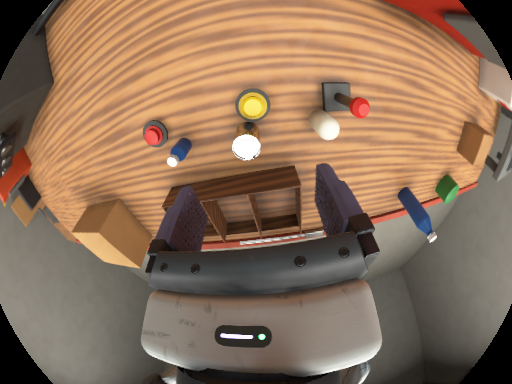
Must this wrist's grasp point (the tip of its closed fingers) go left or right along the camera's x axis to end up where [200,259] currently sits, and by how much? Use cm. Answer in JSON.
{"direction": "left", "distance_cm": 2.4}

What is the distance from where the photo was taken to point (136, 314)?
3.08 meters

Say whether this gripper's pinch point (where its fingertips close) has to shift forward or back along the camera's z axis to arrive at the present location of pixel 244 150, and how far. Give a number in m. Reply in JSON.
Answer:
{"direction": "forward", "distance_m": 0.160}

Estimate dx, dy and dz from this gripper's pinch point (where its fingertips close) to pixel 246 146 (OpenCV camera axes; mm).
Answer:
(-16, -81, 157)

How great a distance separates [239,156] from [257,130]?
0.07m

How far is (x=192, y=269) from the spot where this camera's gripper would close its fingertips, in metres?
0.08

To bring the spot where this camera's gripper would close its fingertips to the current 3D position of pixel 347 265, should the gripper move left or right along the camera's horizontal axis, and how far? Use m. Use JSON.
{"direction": "right", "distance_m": 0.034}

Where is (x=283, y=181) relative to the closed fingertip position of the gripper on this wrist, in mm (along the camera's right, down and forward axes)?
(60, -24, 227)

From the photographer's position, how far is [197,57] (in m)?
0.23

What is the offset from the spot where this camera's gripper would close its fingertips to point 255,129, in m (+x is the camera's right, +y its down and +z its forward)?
(-0.001, -0.121, 0.177)

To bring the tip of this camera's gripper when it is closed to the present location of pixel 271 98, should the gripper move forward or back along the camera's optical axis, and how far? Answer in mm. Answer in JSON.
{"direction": "forward", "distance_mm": 162}

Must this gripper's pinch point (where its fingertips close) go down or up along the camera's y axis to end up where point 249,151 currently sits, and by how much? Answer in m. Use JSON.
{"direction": "up", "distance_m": 0.073}

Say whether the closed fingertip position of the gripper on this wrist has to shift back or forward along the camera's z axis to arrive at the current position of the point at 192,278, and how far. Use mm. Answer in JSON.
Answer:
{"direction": "back", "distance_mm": 71}

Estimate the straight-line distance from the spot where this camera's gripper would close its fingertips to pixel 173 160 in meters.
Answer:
0.23

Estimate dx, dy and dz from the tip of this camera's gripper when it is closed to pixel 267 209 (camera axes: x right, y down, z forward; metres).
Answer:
(0.034, 0.051, 0.364)

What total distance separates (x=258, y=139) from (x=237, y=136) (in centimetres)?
3.7

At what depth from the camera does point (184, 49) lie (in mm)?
216

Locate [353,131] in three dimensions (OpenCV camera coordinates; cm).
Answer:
(22.9, -14.2, 33.2)

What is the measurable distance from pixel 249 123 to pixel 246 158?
0.08 meters

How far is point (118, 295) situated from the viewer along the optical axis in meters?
2.78
